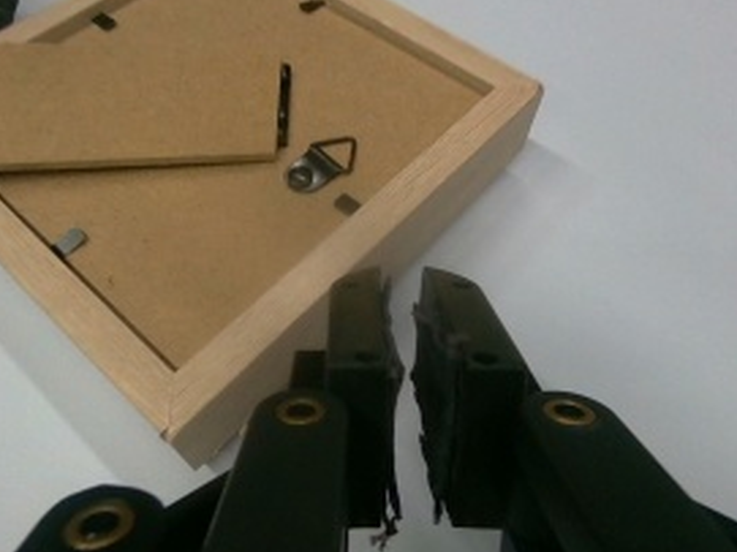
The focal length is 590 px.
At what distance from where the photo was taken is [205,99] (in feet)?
0.469

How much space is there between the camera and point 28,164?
0.130 meters

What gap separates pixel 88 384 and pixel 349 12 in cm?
11.9

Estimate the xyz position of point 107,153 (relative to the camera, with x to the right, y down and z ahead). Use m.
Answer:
(-0.060, -0.028, 0.133)

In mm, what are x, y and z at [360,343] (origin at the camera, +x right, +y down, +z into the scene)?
(-1, 9, 79)

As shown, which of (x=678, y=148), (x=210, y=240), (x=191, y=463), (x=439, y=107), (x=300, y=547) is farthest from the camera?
(x=678, y=148)

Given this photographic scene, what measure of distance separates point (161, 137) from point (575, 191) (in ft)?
0.366

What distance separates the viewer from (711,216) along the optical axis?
0.167 m

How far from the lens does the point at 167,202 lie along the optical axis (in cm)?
13.0

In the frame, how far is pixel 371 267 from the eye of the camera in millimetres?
128

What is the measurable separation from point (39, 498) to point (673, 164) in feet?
0.609

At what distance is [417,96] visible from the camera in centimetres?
15.0

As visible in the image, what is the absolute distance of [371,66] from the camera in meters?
0.155

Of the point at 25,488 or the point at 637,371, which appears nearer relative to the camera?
the point at 25,488

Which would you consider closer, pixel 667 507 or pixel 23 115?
pixel 667 507

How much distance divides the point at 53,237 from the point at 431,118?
0.091 metres

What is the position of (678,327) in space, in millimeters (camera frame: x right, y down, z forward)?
(76, 13, 148)

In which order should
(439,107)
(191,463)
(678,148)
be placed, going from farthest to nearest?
(678,148) → (439,107) → (191,463)

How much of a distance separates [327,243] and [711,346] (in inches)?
3.82

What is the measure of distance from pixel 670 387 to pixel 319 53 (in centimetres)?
12.0

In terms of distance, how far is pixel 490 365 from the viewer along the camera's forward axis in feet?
0.231

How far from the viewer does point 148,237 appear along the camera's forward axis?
125 millimetres

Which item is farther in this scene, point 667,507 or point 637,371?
point 637,371
